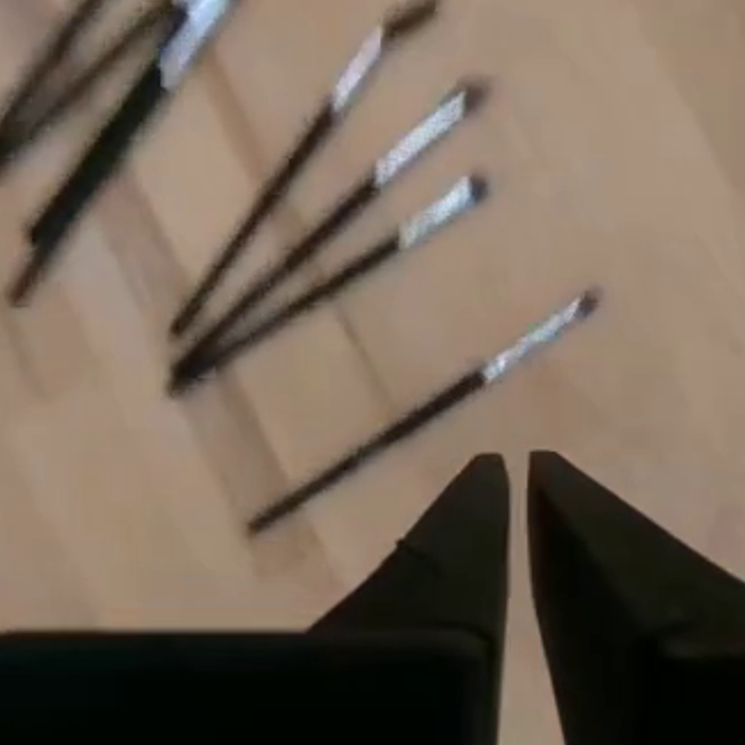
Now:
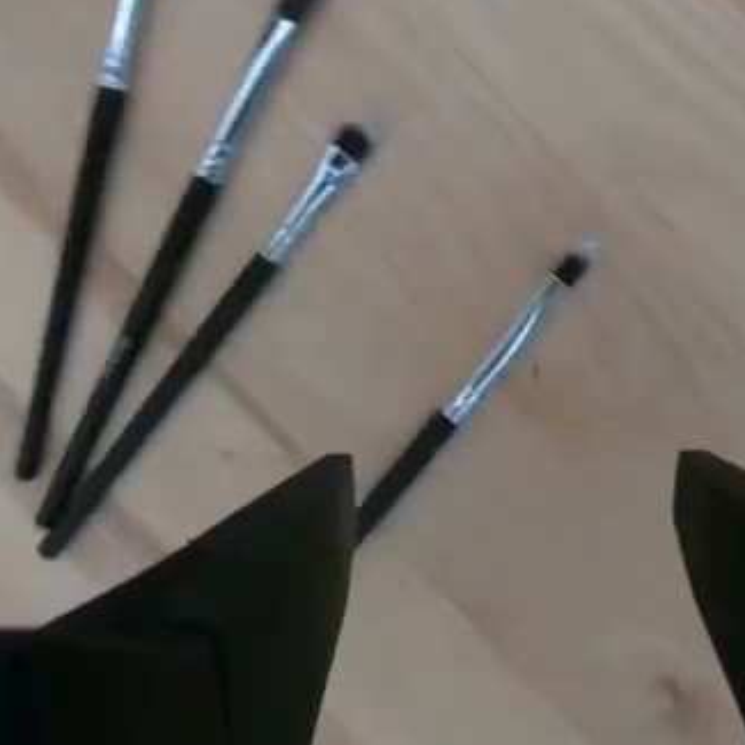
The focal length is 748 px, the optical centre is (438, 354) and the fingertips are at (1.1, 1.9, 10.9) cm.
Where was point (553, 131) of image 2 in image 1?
[602, 217]
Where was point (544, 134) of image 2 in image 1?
[596, 217]
